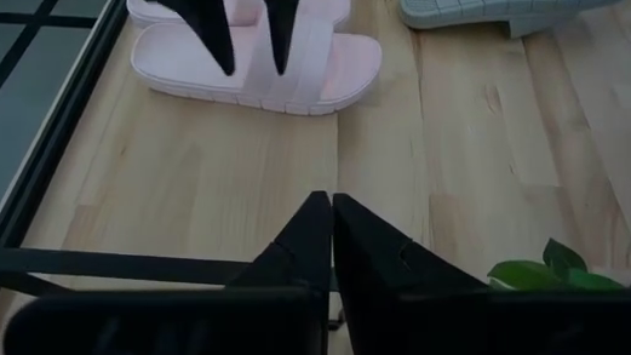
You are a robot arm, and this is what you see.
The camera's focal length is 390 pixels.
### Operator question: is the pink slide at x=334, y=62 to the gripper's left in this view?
no

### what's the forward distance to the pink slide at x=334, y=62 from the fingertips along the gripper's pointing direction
0.302 m

